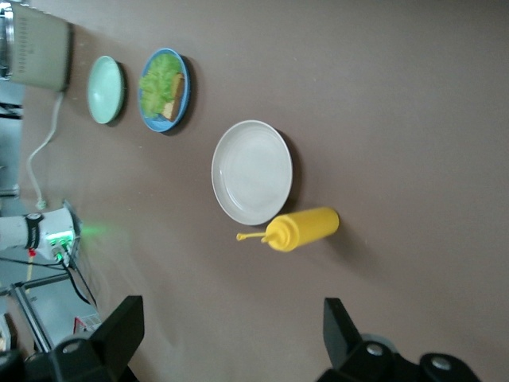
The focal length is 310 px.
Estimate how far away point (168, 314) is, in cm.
81.2
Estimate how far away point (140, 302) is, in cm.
14.9
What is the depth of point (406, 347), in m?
0.445
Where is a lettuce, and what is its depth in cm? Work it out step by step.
Position in the image: (156, 83)
Edge pixels: (148, 117), (166, 54)
Size in the image = √((166 - 148)² + (117 - 54)²) = 66 px
True size ≈ 16.0 cm
Depth = focal length × true size / size in the image = 310 × 16.0 / 66 = 75.2 cm
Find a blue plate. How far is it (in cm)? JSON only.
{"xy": [157, 123], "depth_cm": 77.2}
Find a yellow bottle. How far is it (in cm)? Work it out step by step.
Position in the image: (294, 230)
Edge pixels: (282, 214), (295, 247)
Size in the image = √((295 - 282)² + (247 - 214)²) = 35 px
True size ≈ 4.5 cm
Depth = focal length × true size / size in the image = 310 × 4.5 / 35 = 39.9 cm
